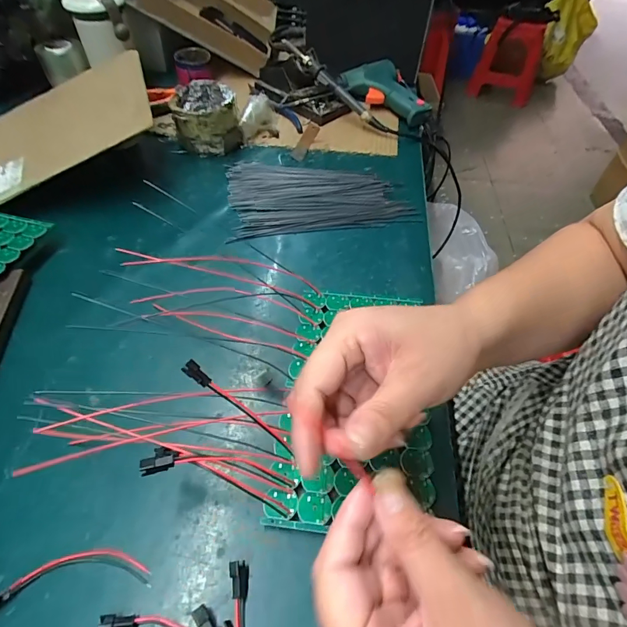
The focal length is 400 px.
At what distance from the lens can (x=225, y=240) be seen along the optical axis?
0.434 m

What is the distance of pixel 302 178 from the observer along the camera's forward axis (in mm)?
498

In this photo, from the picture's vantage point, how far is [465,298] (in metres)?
0.244

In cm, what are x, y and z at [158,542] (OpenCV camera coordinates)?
(-9.8, 14.4, 25.1)

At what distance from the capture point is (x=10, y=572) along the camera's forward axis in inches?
9.56

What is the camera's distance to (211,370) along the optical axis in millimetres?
329

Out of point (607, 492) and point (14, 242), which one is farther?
point (14, 242)

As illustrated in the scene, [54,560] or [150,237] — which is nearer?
[54,560]

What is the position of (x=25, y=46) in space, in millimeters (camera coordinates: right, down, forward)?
(-448, -416, 621)

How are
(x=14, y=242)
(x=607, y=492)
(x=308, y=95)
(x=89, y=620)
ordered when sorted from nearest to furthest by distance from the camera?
(x=607, y=492), (x=89, y=620), (x=14, y=242), (x=308, y=95)

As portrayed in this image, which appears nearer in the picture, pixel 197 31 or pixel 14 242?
pixel 14 242

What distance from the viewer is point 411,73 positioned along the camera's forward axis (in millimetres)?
933

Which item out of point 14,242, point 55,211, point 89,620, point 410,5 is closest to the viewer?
point 89,620

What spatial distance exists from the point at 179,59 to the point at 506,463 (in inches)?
29.31

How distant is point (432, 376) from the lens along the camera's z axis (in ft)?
0.643

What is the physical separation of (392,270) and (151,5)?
0.627 meters

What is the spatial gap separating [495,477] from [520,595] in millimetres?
83

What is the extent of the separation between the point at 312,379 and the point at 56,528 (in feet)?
0.666

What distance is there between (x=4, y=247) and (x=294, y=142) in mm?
370

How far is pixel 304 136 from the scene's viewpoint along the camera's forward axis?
1.861ft

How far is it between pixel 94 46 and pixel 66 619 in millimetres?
728

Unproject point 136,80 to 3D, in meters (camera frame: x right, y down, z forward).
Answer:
(-0.218, -0.287, 0.490)

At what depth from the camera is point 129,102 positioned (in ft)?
1.537
